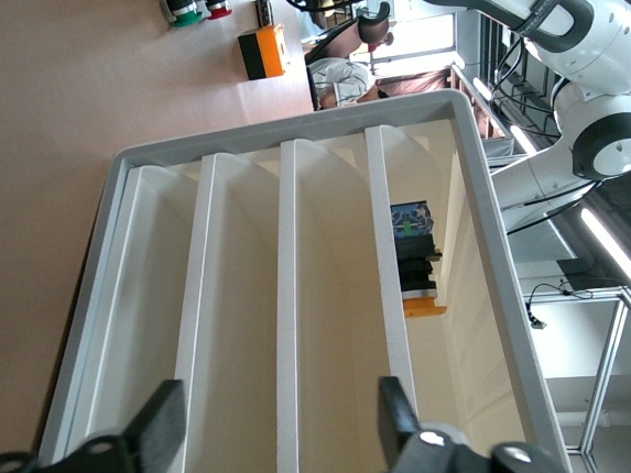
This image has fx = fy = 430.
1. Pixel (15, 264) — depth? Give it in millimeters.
roughly 250 millimeters
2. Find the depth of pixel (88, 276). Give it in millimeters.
roughly 299 millimeters
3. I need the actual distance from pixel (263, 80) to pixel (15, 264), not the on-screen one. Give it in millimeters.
roughly 686 millimeters
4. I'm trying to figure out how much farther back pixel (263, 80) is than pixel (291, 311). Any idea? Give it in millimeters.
roughly 578 millimeters
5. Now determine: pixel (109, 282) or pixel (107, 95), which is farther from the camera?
pixel (107, 95)
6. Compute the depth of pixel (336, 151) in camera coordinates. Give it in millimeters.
roughly 333 millimeters
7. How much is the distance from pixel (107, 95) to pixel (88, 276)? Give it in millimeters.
roughly 155 millimeters
